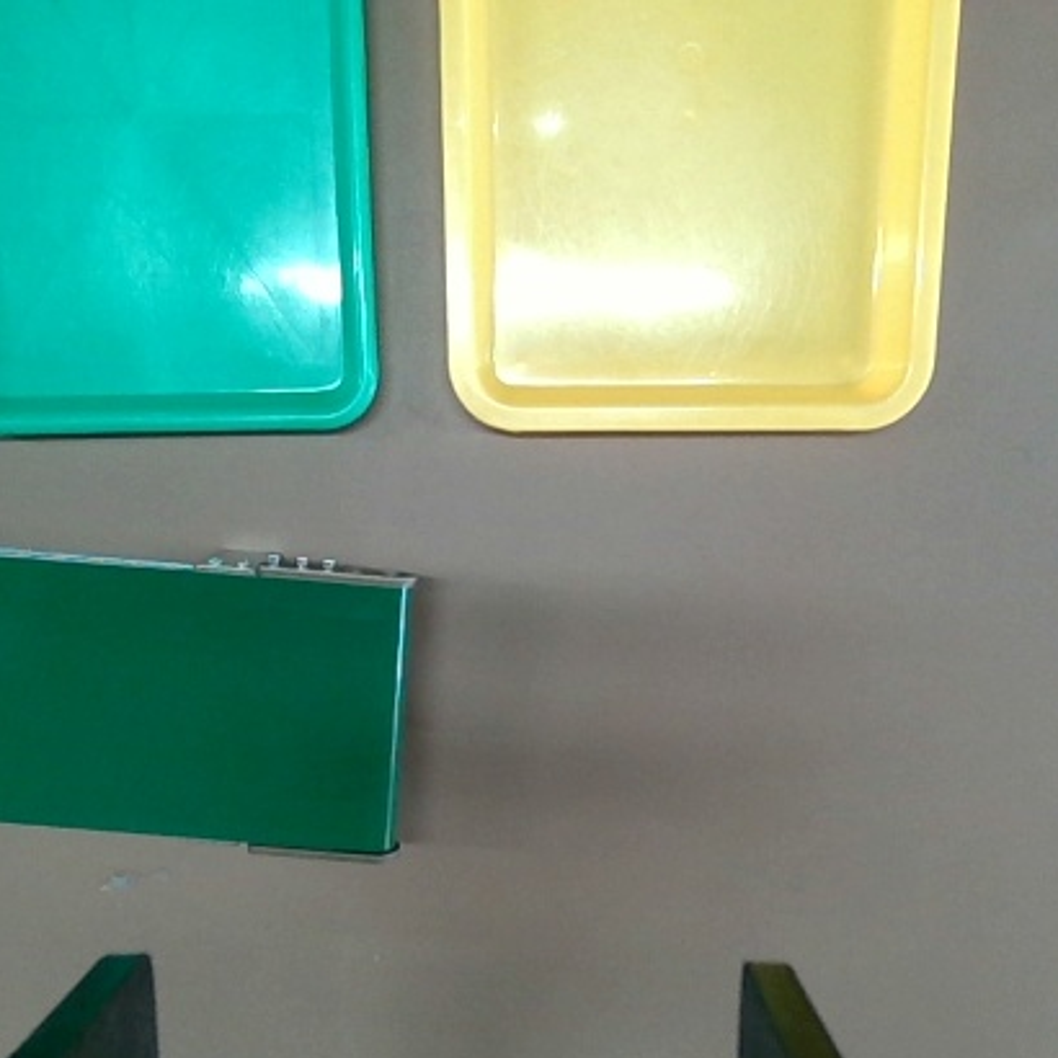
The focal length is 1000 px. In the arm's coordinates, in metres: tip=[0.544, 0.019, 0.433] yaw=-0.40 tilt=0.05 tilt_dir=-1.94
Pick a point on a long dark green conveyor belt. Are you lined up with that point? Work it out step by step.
Long dark green conveyor belt: pixel (29, 687)
Spot straight below the gripper: (495, 599)
Gap right in the image ≈ -0.248 m
Gap up in the image ≈ -0.033 m
Image right, in the arm's axes = (cos(yaw), sin(yaw)) = (cos(-0.40), sin(-0.40)) = (0.921, -0.389)
Image up, in the arm's axes = (-sin(yaw), cos(yaw)) = (0.389, 0.921)
Move = gap right × image right + gap up × image up = -0.248 × (0.921, -0.389) + (-0.033) × (0.389, 0.921) = (-0.241, 0.066) m
Target = tip + move = (0.544, 0.019) + (-0.241, 0.066) = (0.303, 0.085) m
Length of the move = √((-0.241)² + 0.066²) = 0.250 m
Lined up (within 0.02 m)? 0.250 ≥ 0.02, so no
